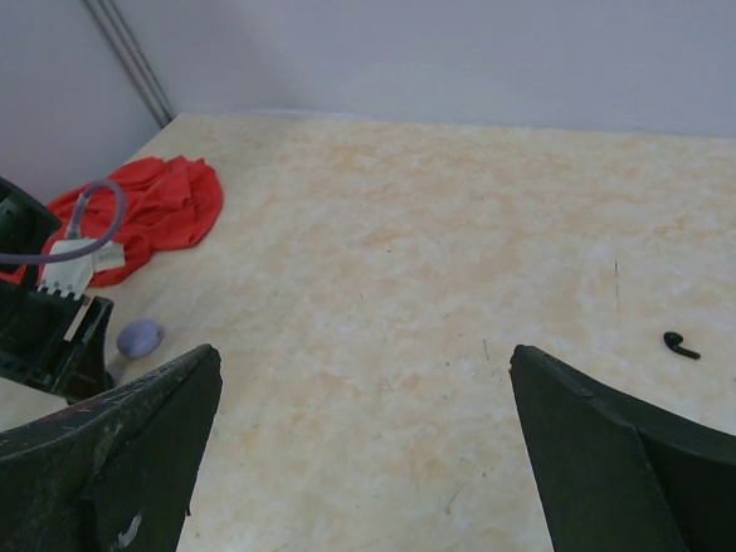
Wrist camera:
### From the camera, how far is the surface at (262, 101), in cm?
88.5 centimetres

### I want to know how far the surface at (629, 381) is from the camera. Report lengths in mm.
407 millimetres

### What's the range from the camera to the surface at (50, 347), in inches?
17.5 inches

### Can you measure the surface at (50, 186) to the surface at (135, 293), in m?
0.347 metres

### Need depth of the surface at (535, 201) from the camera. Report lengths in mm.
582 millimetres

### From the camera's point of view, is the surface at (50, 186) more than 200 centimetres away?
no

